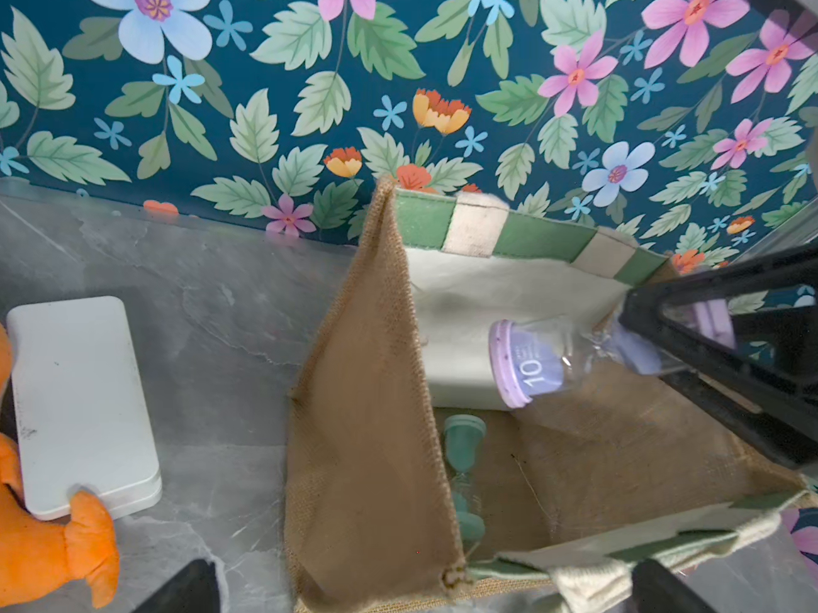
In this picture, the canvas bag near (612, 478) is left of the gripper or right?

right

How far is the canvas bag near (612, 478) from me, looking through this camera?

roughly 36.9 centimetres

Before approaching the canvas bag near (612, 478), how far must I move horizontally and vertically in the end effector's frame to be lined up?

right 15.9 centimetres, then down 18.0 centimetres

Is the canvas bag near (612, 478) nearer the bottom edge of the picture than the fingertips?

no

